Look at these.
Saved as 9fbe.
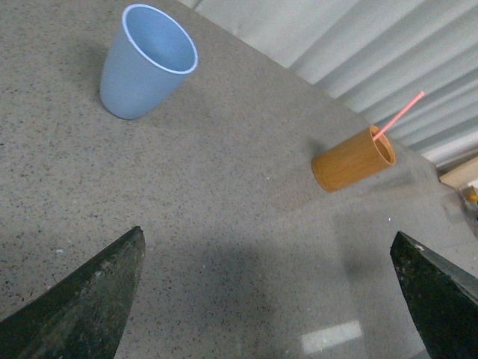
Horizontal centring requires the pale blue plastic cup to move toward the right.
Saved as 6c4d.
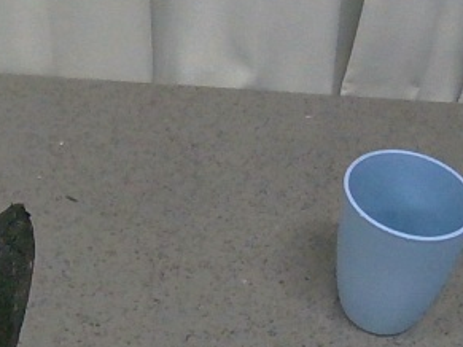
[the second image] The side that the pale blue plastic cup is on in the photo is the right.
